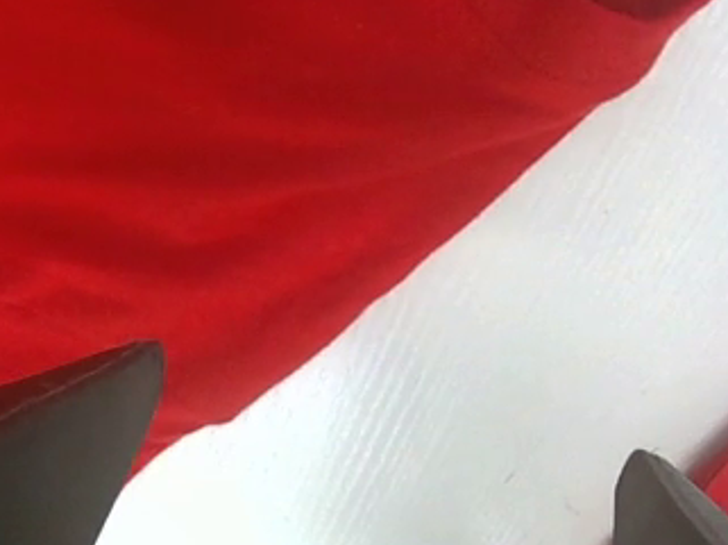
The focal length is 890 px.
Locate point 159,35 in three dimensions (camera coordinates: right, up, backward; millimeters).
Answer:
(-45, 52, -192)

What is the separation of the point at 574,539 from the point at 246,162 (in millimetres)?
219

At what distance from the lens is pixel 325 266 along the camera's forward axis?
23.5cm

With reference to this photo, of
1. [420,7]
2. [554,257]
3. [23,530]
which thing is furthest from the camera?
[554,257]

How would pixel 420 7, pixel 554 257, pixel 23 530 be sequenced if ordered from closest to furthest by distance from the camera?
pixel 23 530 → pixel 420 7 → pixel 554 257

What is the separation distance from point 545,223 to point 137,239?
116 millimetres

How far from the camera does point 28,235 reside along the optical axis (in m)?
0.21

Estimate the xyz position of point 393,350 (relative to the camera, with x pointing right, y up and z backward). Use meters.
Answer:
(0.009, -0.024, -0.273)

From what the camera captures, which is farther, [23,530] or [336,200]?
[336,200]

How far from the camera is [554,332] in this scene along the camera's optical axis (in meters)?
0.28

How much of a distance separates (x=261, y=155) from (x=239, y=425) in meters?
0.10

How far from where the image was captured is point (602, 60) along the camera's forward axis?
0.21 m

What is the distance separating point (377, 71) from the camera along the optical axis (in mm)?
208

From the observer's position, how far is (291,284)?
23.6 centimetres

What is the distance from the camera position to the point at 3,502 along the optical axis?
0.311ft

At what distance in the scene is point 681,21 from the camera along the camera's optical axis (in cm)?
21.0

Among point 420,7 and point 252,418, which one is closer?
point 420,7

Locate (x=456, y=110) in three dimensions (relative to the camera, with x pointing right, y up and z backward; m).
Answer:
(0.022, 0.039, -0.214)

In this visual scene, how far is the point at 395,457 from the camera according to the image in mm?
302

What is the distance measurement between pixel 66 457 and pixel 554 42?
14.9 centimetres

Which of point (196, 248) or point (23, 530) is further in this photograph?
point (196, 248)

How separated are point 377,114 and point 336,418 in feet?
0.37

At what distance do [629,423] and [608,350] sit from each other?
38 millimetres
